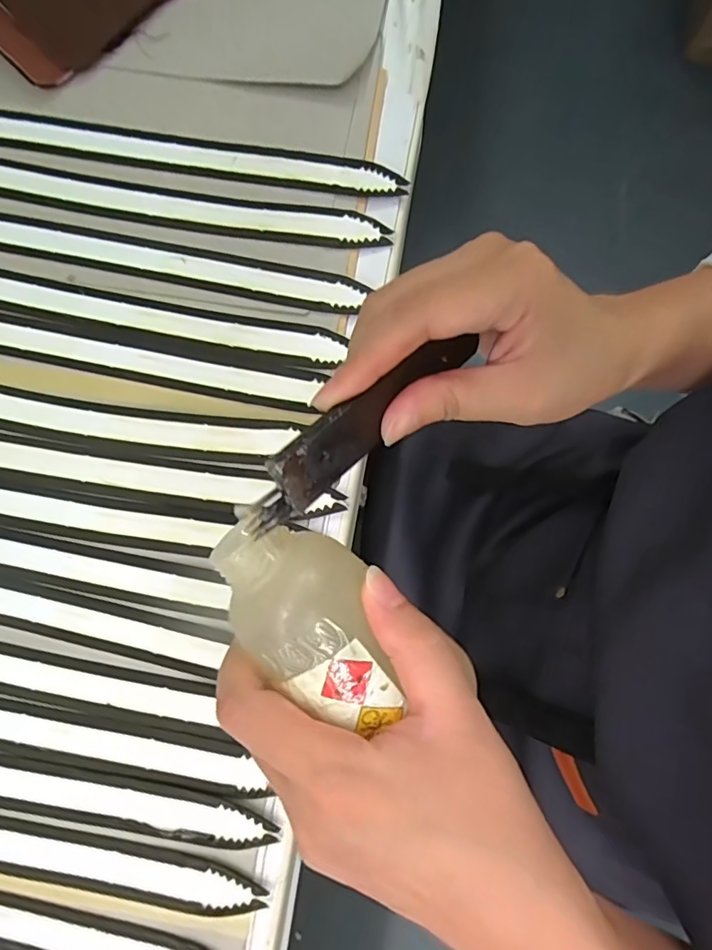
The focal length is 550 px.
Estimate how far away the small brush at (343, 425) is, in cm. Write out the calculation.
Opposite edges: (247, 530), (478, 338)
Actual span across the line of sight ~ 11.3 cm
Span in pixels = sqrt((478 - 247)**2 + (530 - 338)**2) = 300 px
Distance = focal length * actual span / span in pixels = 550 * 11.3 / 300 = 20.7 cm
